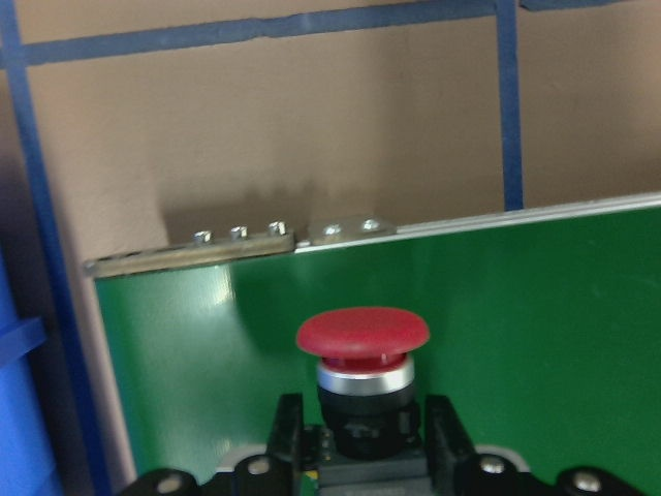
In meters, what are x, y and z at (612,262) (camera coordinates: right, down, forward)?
(0.109, 0.005, 0.187)

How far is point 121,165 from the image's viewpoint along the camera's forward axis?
240 mm

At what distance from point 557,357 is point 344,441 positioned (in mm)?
108

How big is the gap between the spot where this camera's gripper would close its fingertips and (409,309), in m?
0.047

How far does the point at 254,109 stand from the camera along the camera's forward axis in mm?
238

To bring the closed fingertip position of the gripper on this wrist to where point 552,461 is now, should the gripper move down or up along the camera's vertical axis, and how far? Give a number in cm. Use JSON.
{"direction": "down", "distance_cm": 3.1}

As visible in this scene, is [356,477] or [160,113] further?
[160,113]

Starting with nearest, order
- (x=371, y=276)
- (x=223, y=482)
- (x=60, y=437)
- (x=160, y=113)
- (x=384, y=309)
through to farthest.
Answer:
(x=223, y=482) → (x=384, y=309) → (x=371, y=276) → (x=160, y=113) → (x=60, y=437)

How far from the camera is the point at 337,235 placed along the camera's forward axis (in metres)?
0.186

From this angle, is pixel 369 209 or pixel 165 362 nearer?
pixel 165 362

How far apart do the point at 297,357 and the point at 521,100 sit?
0.556ft

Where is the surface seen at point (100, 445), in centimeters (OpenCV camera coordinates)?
(-12.8, 10.8, 26.4)

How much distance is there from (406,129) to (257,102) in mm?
76

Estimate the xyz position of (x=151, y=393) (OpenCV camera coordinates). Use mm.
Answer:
(-71, 56, 187)

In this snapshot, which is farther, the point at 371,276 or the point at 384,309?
the point at 371,276

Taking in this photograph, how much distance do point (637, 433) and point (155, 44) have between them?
10.97 inches

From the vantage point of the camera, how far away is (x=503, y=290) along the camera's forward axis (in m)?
0.187

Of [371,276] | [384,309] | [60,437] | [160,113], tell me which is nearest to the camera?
[384,309]

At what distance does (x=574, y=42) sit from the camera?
0.239 metres

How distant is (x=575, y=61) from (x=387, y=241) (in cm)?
14.9

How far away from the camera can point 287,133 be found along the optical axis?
0.790ft

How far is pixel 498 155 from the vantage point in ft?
0.809

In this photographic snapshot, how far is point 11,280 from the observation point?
247mm

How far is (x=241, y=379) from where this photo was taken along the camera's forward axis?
188mm

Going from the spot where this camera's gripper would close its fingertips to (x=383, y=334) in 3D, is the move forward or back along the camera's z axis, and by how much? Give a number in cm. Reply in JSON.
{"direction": "back", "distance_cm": 2.2}

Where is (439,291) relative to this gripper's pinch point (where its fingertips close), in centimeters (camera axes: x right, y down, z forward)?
(2.9, -4.1, 2.6)

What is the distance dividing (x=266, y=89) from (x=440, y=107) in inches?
3.44
